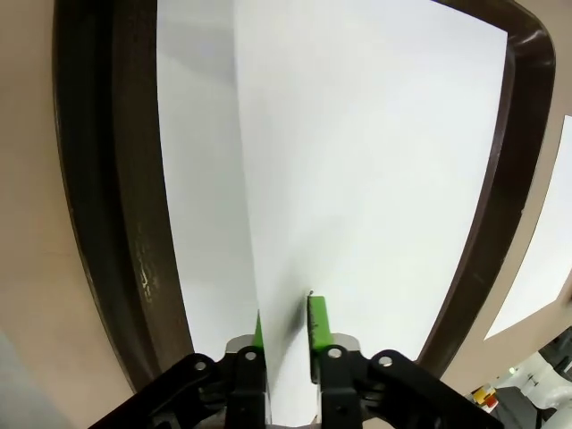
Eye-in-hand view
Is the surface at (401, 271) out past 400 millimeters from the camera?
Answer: No
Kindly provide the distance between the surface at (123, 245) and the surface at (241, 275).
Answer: Roughly 72 millimeters
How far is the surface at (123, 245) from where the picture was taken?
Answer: Roughly 158 millimeters
